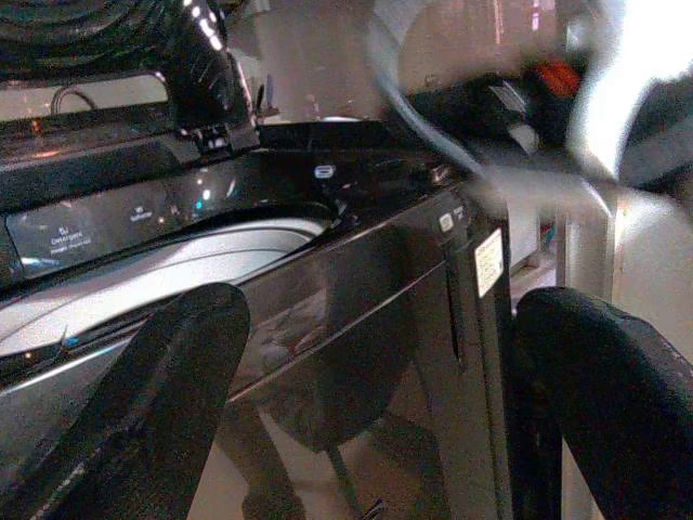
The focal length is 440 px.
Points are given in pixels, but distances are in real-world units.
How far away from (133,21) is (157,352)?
0.582 metres

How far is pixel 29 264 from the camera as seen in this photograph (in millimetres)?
492

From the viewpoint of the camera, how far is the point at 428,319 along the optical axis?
334 millimetres

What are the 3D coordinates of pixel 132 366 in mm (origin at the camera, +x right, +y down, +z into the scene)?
(-34, 16, 68)

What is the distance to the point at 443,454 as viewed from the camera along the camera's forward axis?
39.6cm

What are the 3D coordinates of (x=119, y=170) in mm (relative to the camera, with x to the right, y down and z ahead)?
(-286, -114, 538)

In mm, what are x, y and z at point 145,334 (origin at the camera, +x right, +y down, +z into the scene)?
(-36, 12, 76)

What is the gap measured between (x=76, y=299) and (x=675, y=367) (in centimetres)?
63.2

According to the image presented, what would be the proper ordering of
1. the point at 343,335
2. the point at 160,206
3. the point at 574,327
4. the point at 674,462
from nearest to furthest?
the point at 674,462, the point at 574,327, the point at 343,335, the point at 160,206

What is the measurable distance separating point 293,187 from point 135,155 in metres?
0.201

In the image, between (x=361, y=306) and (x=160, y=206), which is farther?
(x=160, y=206)

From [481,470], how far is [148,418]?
484mm

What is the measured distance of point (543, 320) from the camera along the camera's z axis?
0.096 m

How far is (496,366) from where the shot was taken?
17.55 inches

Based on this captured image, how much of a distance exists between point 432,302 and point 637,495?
10.60 inches

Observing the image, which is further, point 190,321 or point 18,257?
point 18,257

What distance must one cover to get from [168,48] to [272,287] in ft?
1.546

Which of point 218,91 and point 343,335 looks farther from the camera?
point 218,91

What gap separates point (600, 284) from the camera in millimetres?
452

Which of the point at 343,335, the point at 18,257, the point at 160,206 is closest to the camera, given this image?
the point at 343,335

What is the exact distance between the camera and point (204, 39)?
57.0cm

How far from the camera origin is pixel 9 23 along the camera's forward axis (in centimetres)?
45.8

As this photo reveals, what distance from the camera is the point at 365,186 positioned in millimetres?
503
